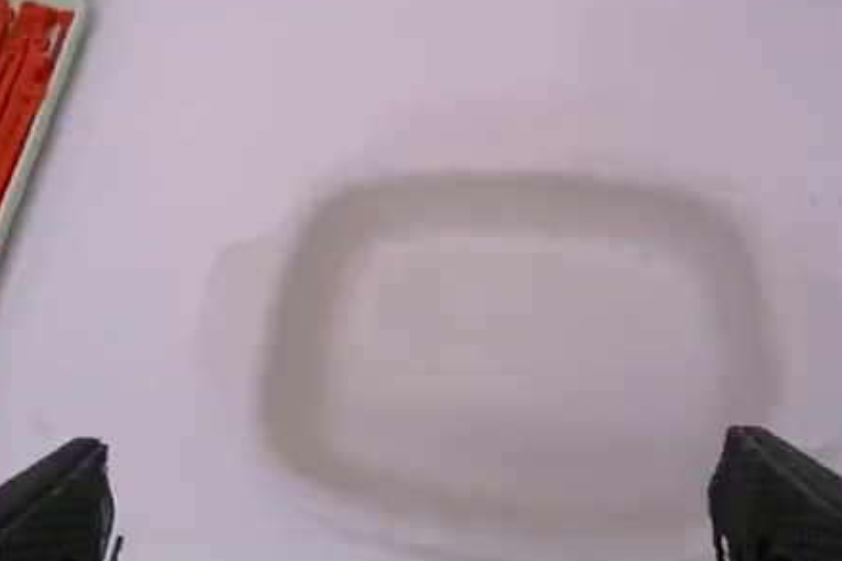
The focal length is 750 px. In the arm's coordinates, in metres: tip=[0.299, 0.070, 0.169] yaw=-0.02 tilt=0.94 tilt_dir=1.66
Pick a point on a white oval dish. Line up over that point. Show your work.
White oval dish: pixel (513, 345)
Spot straight below the gripper: (504, 544)
Offset right in the picture: about 0.006 m
Offset up in the picture: about 0.075 m
Picture right, in the arm's axes = (cos(yaw), sin(yaw)) = (cos(-0.02), sin(-0.02)) = (1.000, -0.020)
Picture up, in the arm's axes = (-sin(yaw), cos(yaw)) = (0.020, 1.000)
Move = offset right * picture right + offset up * picture up = 0.006 * (1.000, -0.020) + 0.075 * (0.020, 1.000) = (0.007, 0.075) m
Target = tip + move = (0.299, 0.070) + (0.007, 0.075) = (0.306, 0.145) m
Length of the move = sqrt(0.007^2 + 0.075^2) = 0.075 m
Already lined up (within 0.02 m)? 0.075 >= 0.02, so no
